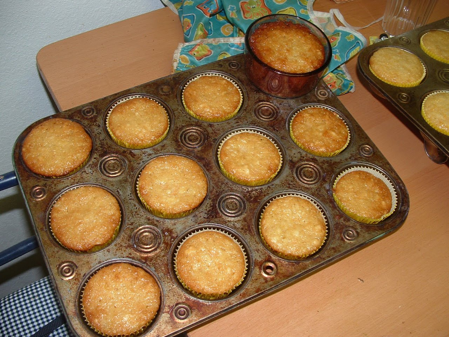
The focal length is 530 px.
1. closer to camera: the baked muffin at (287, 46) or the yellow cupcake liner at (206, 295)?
The yellow cupcake liner is the nearer one.
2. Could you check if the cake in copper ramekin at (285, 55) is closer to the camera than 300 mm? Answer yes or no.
no
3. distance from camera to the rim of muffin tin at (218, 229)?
Somewhere near 484 mm.
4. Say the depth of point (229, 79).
Approximately 569 mm.
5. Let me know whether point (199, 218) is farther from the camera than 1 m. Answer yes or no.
no
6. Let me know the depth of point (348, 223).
That's 486 mm.
